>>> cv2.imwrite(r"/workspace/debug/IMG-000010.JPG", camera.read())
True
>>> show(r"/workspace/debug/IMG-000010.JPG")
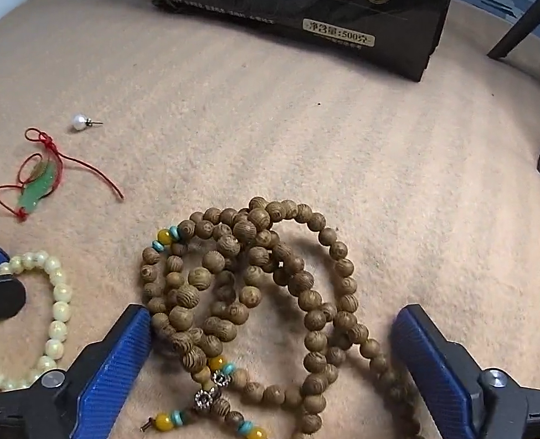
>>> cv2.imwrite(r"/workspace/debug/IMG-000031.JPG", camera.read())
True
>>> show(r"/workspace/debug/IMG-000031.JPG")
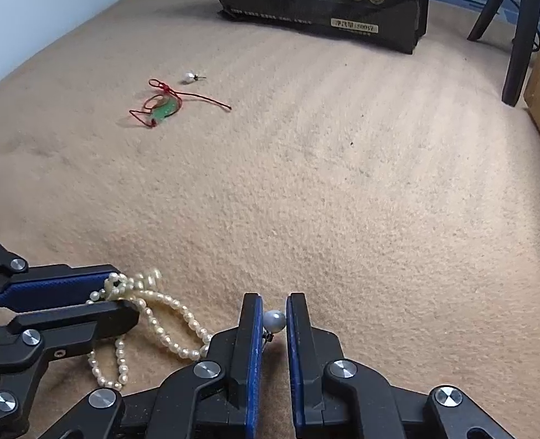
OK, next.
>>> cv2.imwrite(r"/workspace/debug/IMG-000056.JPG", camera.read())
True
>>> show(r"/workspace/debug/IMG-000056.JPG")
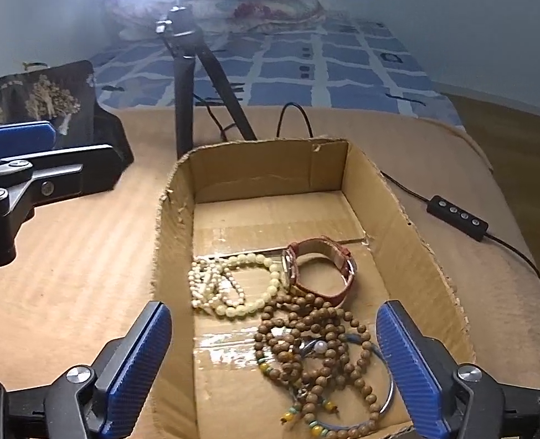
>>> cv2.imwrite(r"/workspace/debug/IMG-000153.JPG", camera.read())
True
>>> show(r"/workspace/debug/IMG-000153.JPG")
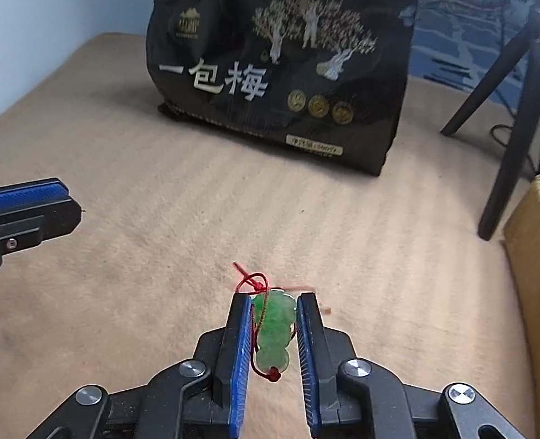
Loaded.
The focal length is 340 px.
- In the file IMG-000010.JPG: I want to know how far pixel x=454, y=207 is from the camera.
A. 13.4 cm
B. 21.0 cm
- A
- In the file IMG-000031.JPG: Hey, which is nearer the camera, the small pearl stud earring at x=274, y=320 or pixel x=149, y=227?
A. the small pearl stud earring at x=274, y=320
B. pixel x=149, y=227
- A
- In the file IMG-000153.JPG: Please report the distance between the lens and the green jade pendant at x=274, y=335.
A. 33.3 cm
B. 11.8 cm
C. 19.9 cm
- B
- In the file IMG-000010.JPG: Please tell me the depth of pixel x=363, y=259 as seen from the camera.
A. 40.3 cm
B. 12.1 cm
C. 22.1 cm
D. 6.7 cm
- B
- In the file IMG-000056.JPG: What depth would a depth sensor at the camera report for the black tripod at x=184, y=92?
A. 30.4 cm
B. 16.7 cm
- A
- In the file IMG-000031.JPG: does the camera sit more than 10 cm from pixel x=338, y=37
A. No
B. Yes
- B
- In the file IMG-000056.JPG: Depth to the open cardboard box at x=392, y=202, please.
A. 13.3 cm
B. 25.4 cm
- B
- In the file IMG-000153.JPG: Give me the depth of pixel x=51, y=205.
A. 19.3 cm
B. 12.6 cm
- B
